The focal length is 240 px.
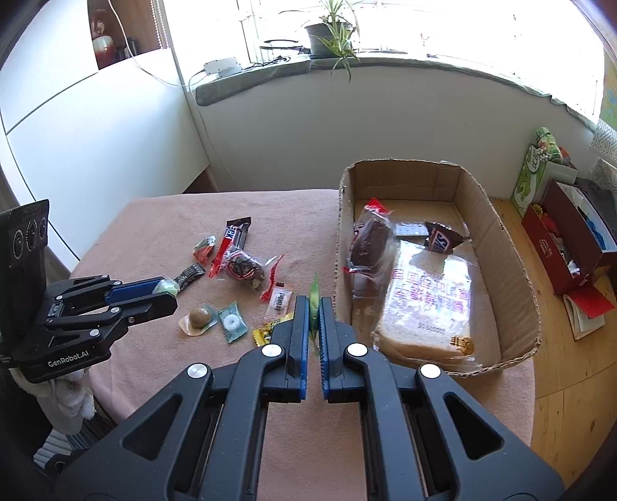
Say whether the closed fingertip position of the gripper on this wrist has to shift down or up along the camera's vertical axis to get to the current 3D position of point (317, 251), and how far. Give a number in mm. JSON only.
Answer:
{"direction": "up", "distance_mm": 27}

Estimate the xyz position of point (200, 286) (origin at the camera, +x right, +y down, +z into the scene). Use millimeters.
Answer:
(-140, 55, 279)

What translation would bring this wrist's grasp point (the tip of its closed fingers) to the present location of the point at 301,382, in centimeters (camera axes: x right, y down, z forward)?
(-0.4, 1.0, -6.0)

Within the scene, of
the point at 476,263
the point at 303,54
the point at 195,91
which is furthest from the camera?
the point at 303,54

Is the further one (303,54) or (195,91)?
(303,54)

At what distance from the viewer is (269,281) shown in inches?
10.15

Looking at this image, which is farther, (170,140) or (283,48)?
(283,48)

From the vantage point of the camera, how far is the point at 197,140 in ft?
2.518

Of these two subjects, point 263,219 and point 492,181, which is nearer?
point 263,219

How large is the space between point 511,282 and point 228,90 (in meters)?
0.834

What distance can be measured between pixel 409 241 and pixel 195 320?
264 millimetres

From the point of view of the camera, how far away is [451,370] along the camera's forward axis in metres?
0.139

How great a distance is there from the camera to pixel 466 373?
0.376 feet

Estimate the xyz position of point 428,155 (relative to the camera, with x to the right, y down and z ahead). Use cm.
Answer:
(37.2, -27.7, 64.4)

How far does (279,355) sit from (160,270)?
31.8 cm

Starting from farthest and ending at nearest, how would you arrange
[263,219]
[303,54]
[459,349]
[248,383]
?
[303,54] → [263,219] → [459,349] → [248,383]

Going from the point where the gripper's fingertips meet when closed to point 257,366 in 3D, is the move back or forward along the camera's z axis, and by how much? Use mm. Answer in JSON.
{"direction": "back", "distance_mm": 60}

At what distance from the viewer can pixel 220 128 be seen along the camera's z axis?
0.723 m

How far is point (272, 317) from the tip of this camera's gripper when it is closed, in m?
0.117

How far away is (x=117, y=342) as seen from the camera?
22.2 centimetres

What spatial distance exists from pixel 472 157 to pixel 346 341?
0.789 m

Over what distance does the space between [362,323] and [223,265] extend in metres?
0.166

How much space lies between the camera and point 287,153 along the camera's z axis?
0.751 m

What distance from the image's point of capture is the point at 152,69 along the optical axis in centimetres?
46.2

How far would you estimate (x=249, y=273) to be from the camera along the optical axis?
25.0 cm

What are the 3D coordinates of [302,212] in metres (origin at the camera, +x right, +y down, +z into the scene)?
(-0.011, -0.044, 0.342)

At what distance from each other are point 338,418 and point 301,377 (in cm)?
13.1
